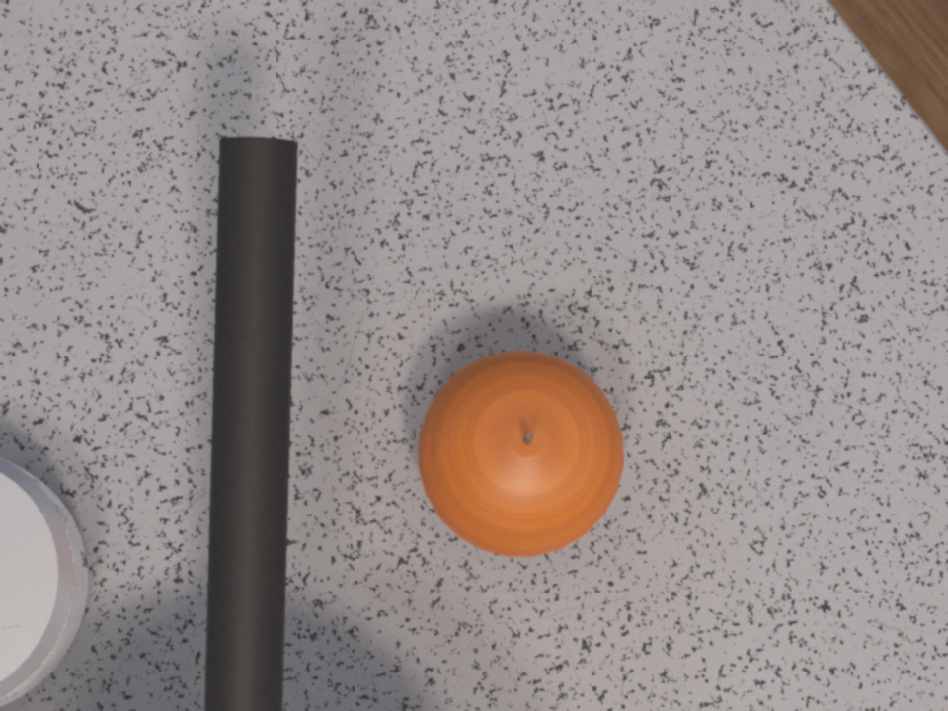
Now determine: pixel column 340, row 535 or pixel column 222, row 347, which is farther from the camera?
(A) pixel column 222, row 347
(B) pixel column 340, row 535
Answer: B
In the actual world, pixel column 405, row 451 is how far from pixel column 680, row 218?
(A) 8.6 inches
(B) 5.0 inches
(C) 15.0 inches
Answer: B
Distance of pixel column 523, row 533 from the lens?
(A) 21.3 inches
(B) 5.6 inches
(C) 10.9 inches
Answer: A
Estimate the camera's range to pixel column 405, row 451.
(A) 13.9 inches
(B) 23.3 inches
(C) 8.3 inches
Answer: B
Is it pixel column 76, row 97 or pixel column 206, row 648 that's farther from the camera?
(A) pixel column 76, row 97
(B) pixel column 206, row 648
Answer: A
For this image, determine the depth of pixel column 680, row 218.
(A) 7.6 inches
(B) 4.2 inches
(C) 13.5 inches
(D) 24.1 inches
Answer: D
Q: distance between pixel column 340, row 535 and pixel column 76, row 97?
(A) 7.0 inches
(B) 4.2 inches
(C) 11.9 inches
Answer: A
